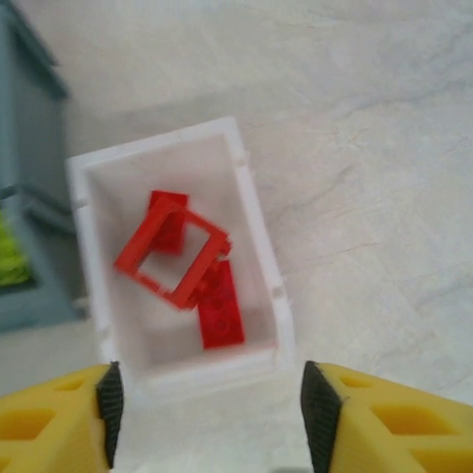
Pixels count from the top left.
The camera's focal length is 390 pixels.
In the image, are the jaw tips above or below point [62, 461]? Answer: above
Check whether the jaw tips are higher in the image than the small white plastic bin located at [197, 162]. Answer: no
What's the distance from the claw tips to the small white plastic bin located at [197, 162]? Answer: 219 mm
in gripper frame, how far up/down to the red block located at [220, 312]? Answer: down by 106 mm
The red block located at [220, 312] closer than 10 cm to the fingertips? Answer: no
